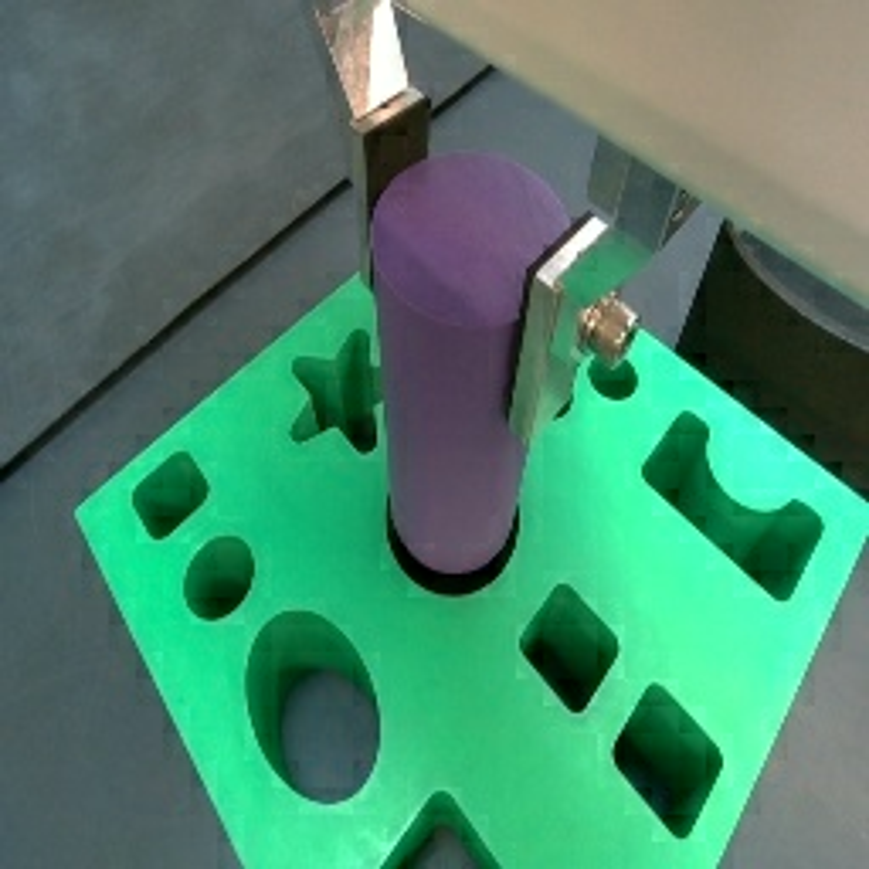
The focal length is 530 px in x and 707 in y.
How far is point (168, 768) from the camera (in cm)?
21.8
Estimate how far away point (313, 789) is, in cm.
21.1
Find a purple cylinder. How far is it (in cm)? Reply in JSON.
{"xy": [456, 235], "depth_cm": 12.9}
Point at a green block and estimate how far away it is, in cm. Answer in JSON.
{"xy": [619, 694], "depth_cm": 17.9}
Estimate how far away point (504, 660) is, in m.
0.186
